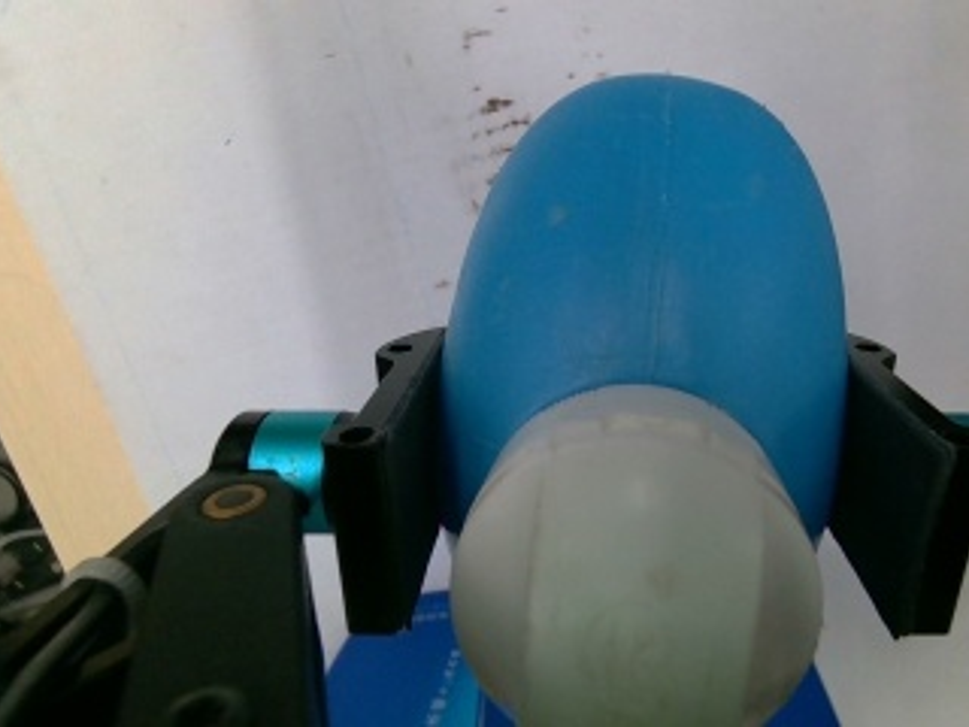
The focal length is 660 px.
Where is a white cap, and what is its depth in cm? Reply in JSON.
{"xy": [637, 601], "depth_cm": 5.7}
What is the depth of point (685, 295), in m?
0.084
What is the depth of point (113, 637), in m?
0.066
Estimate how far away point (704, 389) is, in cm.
8.3
